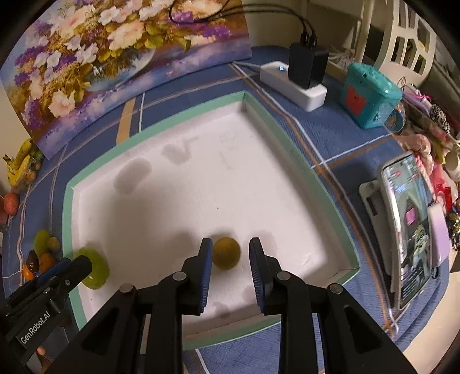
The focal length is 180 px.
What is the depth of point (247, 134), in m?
0.20
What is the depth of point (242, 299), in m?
0.13
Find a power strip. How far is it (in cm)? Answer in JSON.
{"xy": [293, 85], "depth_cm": 20.7}
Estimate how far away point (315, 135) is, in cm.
19.4
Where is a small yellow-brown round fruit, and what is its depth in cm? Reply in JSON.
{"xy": [226, 253], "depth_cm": 13.0}
